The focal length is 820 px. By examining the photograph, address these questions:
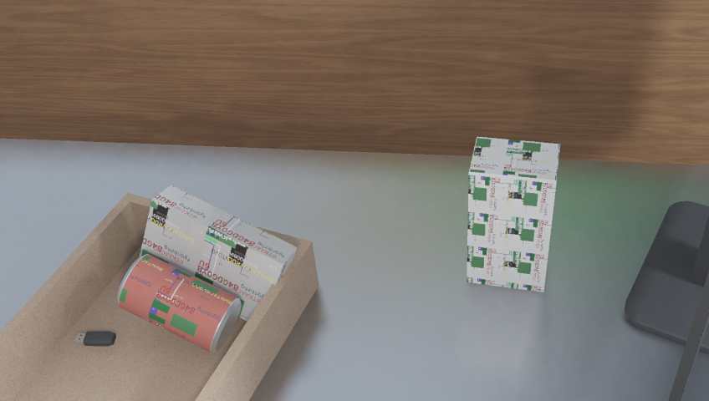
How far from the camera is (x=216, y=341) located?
2.883 feet

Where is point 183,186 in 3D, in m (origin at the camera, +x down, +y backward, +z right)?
(-0.019, -1.150, -0.239)

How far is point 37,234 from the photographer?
1101 mm

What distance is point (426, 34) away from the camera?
126.4cm

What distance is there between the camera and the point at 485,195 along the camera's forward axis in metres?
0.877

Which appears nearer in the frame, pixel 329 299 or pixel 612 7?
pixel 329 299

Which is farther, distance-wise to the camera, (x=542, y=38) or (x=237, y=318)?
(x=542, y=38)

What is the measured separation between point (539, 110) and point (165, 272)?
0.702 meters

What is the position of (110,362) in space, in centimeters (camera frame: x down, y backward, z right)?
(18.4, -92.8, -27.6)

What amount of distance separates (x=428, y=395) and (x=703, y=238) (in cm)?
34.3

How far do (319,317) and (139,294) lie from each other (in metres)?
0.208

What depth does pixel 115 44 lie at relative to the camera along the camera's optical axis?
137.0 cm

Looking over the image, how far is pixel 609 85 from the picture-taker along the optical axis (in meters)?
1.275

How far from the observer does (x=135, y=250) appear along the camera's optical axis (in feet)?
3.458

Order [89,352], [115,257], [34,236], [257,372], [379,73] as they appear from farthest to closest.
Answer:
[379,73] → [34,236] → [115,257] → [89,352] → [257,372]

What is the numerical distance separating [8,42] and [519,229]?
968 mm

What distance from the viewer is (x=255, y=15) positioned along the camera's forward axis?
50.73 inches
